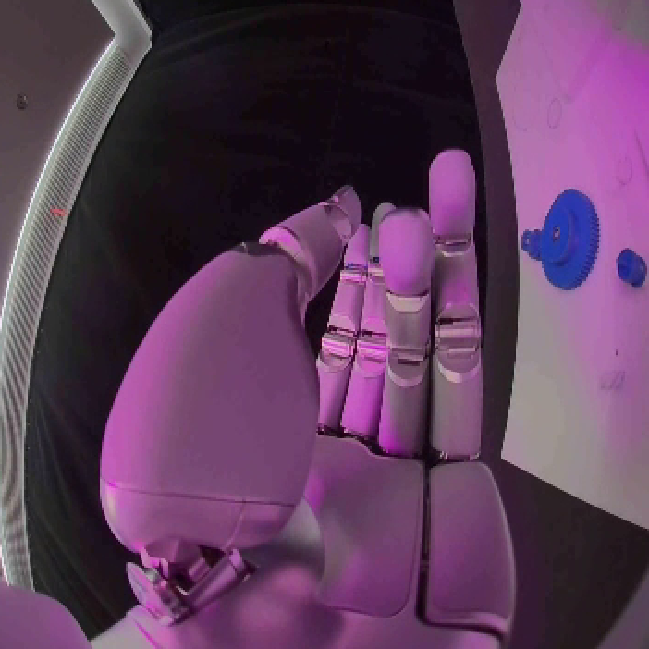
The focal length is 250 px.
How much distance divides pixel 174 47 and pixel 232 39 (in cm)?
48.1

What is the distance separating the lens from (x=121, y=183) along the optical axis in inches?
30.43

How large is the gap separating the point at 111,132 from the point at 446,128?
158.0 cm

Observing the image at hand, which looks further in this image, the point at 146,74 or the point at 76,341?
the point at 146,74

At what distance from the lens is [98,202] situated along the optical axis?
30.92 inches

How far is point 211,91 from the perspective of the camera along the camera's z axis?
2.496 feet

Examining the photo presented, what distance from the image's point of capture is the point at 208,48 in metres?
0.824

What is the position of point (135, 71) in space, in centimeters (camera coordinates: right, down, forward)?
(-116.4, -127.3, 94.3)

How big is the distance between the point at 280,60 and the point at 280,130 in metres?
0.323

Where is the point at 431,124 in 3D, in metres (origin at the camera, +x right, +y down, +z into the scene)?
(0.327, -0.448, 0.603)

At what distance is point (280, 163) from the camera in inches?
25.86

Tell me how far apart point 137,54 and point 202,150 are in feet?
3.948

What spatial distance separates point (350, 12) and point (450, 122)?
24.54 inches

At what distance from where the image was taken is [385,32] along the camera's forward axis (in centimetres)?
67.0

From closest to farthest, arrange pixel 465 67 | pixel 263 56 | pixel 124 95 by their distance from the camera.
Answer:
pixel 465 67 → pixel 263 56 → pixel 124 95

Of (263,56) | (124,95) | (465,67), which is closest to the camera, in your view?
(465,67)

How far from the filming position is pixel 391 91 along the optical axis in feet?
2.083

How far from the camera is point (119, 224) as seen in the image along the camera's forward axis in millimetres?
737

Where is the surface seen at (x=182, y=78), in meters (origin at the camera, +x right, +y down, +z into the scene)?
(-0.653, -0.928, 0.818)

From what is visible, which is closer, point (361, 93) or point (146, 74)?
point (361, 93)

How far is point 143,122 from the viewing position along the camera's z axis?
32.13 inches

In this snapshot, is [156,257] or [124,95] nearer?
[156,257]

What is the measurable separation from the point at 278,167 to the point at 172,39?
128.3 centimetres
